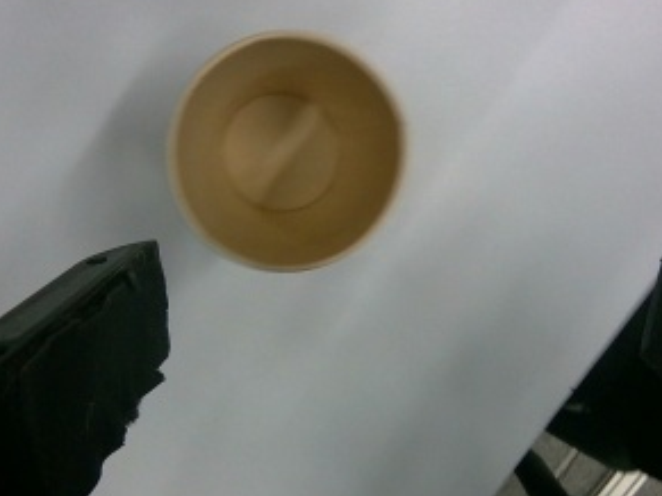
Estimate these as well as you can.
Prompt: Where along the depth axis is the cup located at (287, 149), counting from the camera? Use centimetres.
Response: 22.8 centimetres

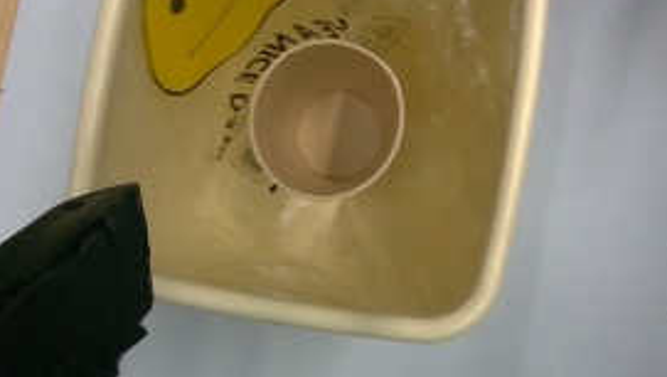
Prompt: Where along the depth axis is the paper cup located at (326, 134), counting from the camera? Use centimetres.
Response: 32.9 centimetres

